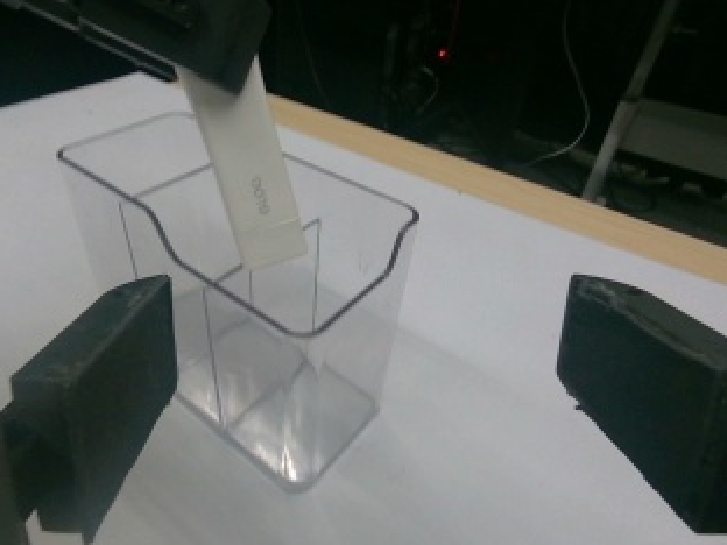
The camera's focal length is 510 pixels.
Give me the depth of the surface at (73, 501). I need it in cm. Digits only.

6.1

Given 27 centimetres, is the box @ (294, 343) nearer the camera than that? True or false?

true

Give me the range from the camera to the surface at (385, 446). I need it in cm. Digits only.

21.3

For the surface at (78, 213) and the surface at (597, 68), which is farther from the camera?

surface at (597, 68)

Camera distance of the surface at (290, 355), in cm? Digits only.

14.2

